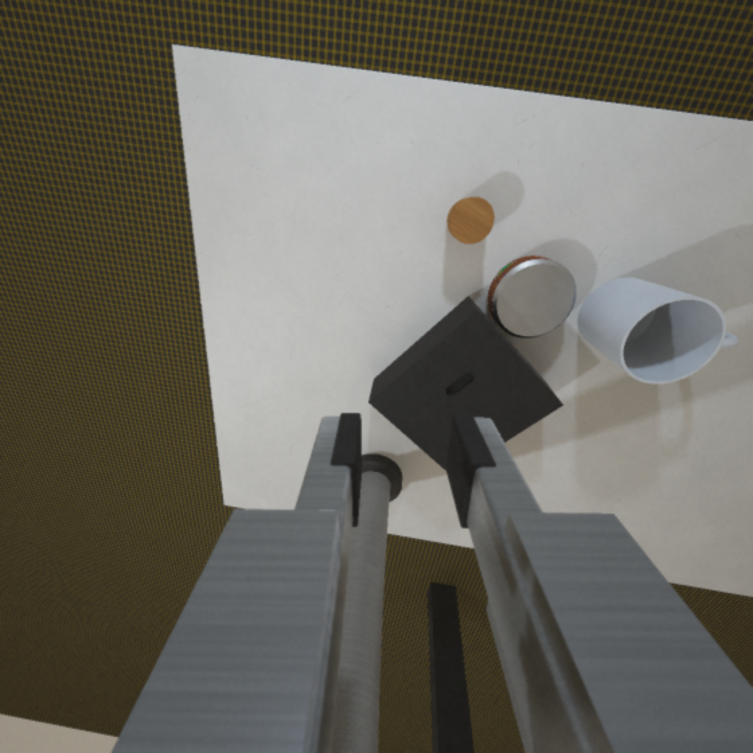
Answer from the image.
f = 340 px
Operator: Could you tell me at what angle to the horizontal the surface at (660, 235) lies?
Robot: 0°.
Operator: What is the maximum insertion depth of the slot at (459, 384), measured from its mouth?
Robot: 0.7 cm.
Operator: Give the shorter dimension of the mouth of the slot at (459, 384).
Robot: 1.3 cm.
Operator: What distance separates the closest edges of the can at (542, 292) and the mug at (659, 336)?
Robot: 2.3 cm.
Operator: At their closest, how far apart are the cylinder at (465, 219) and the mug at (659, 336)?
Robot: 14.2 cm.
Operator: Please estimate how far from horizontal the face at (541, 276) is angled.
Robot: 0°.
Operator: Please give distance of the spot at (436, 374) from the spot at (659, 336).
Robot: 24.4 cm.
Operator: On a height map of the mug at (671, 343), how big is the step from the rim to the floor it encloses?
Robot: 8.9 cm.
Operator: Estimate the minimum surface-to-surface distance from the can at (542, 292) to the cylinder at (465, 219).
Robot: 4.4 cm.
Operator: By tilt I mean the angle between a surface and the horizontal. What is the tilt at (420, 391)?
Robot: 0°.
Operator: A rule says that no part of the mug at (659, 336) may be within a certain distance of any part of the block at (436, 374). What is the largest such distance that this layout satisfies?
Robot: 6.3 cm.
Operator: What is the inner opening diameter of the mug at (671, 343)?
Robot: 7.8 cm.
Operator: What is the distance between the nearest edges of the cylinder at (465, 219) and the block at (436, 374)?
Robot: 6.0 cm.
